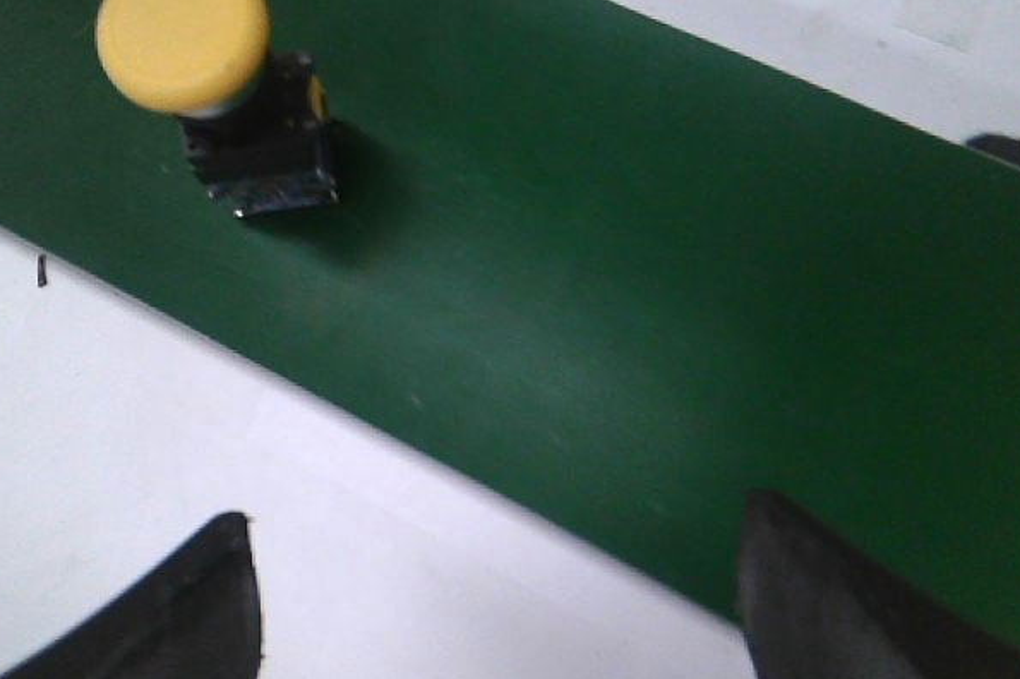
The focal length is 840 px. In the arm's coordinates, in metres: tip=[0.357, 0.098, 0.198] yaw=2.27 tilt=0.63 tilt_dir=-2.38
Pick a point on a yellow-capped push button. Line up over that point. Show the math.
Yellow-capped push button: at (182, 21)
Going straight down, the gripper lands at: (530, 568)
Gap right in the image ~ -0.074 m
Gap up in the image ~ 0.122 m
Image right, in the arm's axes = (cos(yaw), sin(yaw)) = (cos(2.27), sin(2.27)) = (-0.644, 0.765)
Image up, in the arm's axes = (-sin(yaw), cos(yaw)) = (-0.765, -0.644)
Move = gap right * image right + gap up * image up = -0.074 * (-0.644, 0.765) + 0.122 * (-0.765, -0.644) = (-0.046, -0.135) m
Goal = tip + move = (0.357, 0.098) + (-0.046, -0.135) = (0.311, -0.037) m
Distance to move = sqrt((-0.046)**2 + (-0.135)**2) = 0.143 m
Lined up to begin with (within 0.02 m)? 0.143 >= 0.02, so no
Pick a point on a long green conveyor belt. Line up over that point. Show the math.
Long green conveyor belt: at (628, 271)
Going straight down, the gripper lands at: (530, 568)
Gap right in the image ~ 0.033 m
Gap up in the image ~ 0.082 m
Image right, in the arm's axes = (cos(yaw), sin(yaw)) = (cos(2.27), sin(2.27)) = (-0.644, 0.765)
Image up, in the arm's axes = (-sin(yaw), cos(yaw)) = (-0.765, -0.644)
Move = gap right * image right + gap up * image up = 0.033 * (-0.644, 0.765) + 0.082 * (-0.765, -0.644) = (-0.084, -0.028) m
Goal = tip + move = (0.357, 0.098) + (-0.084, -0.028) = (0.273, 0.070) m
Distance to move = sqrt((-0.084)**2 + (-0.028)**2) = 0.089 m
Lined up to begin with (within 0.02 m)? 0.089 >= 0.02, so no
